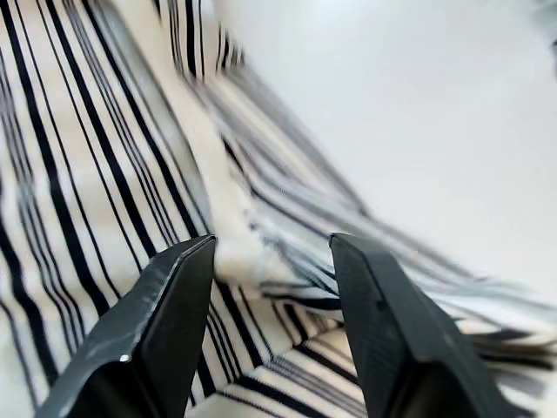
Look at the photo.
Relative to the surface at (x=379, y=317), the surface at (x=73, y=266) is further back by 0.032 m.
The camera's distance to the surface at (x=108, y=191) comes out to 0.108 m.
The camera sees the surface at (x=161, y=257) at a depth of 0.074 m.
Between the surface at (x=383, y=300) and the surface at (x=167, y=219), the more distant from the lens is the surface at (x=167, y=219).
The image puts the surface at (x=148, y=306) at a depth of 0.059 m.
